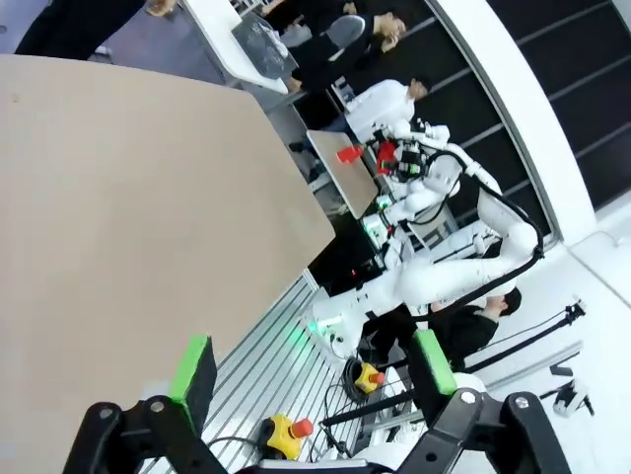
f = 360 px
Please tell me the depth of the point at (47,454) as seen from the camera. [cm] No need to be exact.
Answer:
23 cm
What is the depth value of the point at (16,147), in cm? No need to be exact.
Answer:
34 cm
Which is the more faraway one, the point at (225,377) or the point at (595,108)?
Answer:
The point at (595,108)
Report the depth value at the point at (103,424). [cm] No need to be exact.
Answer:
8 cm
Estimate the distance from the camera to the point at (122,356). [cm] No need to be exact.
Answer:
37 cm
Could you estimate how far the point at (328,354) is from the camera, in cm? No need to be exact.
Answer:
106 cm
